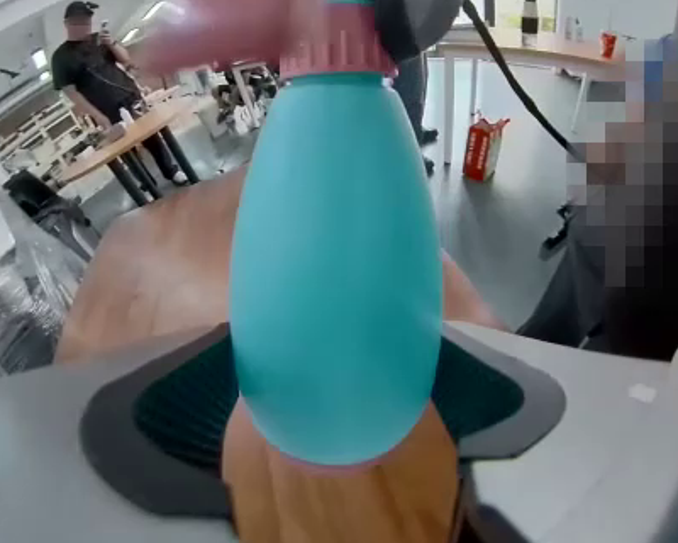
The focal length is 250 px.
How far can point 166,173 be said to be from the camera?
75.65 inches

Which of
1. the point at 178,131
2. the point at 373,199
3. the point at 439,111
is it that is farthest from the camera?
the point at 178,131

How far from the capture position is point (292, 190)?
6.7cm

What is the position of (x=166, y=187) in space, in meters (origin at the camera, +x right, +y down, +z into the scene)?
(-1.589, -0.691, 1.985)

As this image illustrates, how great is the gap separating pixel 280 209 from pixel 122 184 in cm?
171.6

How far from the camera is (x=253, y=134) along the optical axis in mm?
2327

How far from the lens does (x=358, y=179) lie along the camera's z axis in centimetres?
6.5

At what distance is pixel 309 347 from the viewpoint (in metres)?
0.08

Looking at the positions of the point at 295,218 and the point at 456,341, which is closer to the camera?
the point at 295,218

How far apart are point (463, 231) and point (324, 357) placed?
1269mm

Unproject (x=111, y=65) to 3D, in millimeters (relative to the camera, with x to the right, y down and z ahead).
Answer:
(-1663, -1334, 1037)

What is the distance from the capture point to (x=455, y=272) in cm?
27.1

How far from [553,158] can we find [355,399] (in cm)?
199.0

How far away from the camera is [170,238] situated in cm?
39.5

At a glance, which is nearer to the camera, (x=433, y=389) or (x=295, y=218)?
(x=295, y=218)

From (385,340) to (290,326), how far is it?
0.097ft

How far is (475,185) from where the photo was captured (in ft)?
4.29

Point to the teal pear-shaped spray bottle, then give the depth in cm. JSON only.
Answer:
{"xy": [336, 267], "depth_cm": 7.2}
